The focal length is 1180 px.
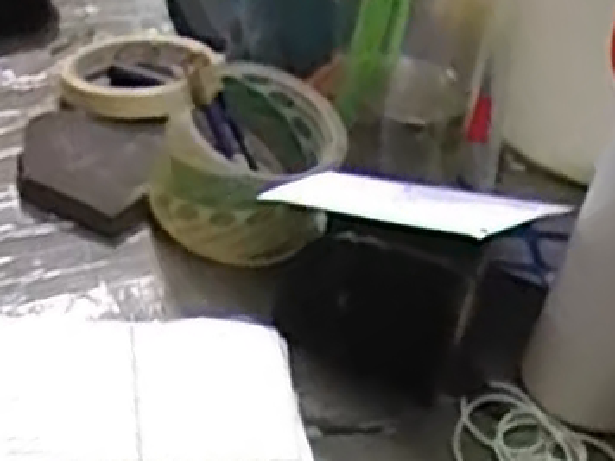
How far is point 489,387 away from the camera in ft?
1.875

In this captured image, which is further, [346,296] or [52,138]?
[52,138]

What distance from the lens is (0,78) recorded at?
0.709m

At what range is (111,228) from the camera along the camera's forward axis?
2.004ft

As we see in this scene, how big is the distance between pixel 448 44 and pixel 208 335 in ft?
0.682

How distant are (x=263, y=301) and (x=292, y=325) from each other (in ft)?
0.080

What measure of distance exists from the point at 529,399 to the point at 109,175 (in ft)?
0.804

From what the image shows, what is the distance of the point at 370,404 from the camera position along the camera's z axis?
0.556 metres

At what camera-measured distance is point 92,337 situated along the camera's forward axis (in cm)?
52.2

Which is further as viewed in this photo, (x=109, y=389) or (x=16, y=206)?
(x=16, y=206)

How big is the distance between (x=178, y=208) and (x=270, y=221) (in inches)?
1.85

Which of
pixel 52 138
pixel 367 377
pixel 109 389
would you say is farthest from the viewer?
pixel 52 138

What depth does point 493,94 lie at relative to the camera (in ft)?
2.181

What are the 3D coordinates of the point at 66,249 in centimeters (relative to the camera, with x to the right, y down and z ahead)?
(-12.3, 1.0, 59.7)

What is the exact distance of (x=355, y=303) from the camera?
0.565m

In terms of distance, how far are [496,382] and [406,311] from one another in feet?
0.181

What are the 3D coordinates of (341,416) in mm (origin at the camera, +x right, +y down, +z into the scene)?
(15, 86, 550)

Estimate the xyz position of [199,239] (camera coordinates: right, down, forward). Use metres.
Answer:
(-0.055, 0.004, 0.599)

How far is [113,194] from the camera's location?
2.042 ft

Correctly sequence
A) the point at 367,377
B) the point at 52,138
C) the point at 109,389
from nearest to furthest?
the point at 109,389 < the point at 367,377 < the point at 52,138

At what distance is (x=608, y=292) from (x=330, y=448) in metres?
0.140

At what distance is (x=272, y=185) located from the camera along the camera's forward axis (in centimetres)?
56.2
